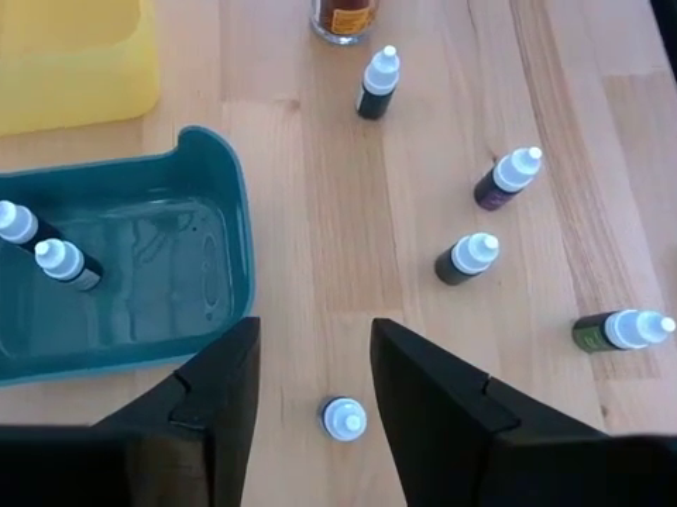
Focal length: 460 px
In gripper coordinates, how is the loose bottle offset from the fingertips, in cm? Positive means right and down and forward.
1.9, 7.2, 5.8

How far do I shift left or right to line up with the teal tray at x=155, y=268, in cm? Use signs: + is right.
-7.3

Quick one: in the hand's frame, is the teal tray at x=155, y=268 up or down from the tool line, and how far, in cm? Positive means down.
3.4

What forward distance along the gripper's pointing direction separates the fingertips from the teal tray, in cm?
13.3

